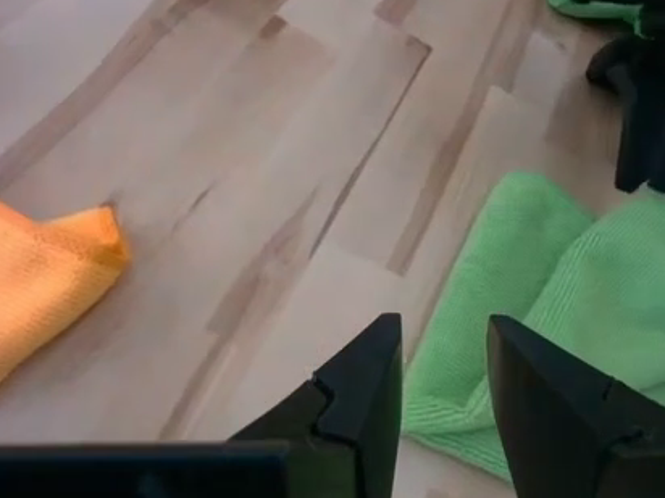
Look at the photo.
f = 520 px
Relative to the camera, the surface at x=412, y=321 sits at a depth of 9.5 inches.
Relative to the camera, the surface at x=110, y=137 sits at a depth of 9.7 inches.
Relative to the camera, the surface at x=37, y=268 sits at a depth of 7.6 inches.
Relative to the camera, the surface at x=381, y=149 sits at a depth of 11.0 inches.
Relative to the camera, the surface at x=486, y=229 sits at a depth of 10.3 inches.
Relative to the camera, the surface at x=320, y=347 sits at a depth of 8.9 inches.
